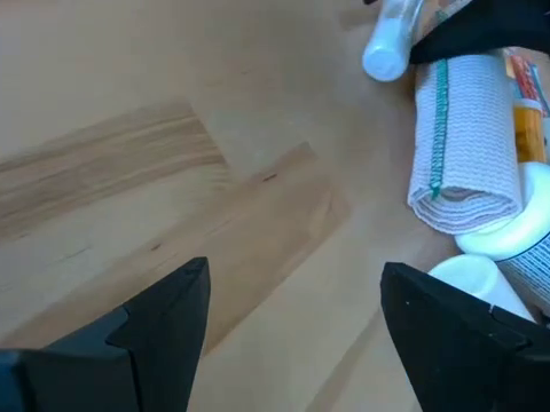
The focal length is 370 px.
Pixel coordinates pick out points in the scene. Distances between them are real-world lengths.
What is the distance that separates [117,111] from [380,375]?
173 millimetres

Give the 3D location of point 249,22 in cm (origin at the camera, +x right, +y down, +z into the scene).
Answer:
(-1.3, -9.5, 19.2)

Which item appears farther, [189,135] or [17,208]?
[189,135]

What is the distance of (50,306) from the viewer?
11.1 centimetres

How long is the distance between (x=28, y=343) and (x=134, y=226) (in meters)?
0.05

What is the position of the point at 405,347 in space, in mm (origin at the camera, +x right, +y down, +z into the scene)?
(32, 35, 91)

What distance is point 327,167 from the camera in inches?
7.77

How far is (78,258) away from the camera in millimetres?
118

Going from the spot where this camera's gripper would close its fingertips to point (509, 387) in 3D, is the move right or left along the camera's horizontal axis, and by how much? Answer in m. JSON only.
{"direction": "right", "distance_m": 0.031}

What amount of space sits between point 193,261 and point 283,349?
0.08 meters

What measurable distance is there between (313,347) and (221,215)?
0.07 meters

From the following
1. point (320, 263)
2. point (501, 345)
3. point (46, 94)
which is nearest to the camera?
point (501, 345)

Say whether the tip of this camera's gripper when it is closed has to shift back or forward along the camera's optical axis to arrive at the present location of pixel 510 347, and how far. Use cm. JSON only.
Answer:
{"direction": "back", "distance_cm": 4.9}

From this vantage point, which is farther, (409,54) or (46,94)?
(409,54)

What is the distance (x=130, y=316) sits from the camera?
6.8 cm

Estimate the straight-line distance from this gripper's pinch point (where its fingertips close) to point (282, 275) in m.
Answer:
0.06

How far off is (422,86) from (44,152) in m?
0.22

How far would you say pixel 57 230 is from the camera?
11.7cm

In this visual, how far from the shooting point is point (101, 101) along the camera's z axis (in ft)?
0.45

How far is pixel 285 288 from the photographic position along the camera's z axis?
165 millimetres

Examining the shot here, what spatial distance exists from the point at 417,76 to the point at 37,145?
0.754 feet

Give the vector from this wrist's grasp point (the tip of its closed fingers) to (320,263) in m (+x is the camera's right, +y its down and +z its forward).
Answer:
(0.016, 0.007, 0.071)

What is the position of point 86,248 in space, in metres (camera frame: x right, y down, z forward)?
(-0.063, 0.014, 0.120)

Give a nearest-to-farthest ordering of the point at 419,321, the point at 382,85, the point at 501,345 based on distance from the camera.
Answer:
the point at 501,345 < the point at 419,321 < the point at 382,85

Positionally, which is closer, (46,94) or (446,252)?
(46,94)

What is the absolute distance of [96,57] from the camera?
14.2 centimetres

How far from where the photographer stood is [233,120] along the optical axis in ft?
0.56
